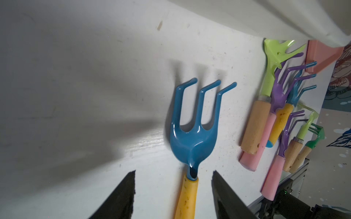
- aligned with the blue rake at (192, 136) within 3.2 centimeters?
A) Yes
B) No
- A)
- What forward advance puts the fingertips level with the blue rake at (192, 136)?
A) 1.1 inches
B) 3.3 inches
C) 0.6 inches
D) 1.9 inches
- D)
